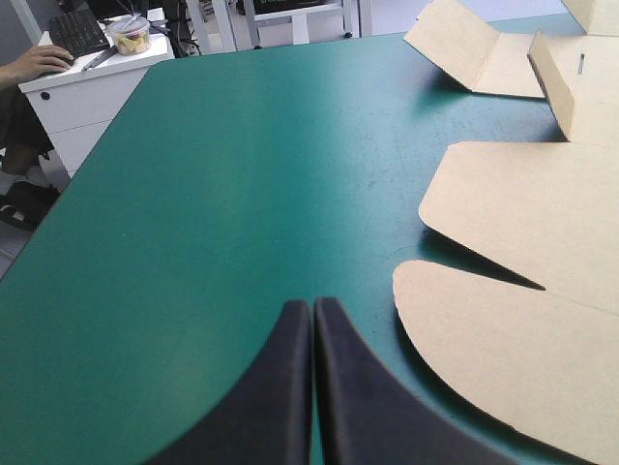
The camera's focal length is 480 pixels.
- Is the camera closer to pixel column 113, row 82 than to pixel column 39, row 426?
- No
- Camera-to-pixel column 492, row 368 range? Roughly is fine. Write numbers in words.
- Twenty-nine centimetres
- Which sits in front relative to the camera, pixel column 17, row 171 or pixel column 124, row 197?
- Pixel column 124, row 197
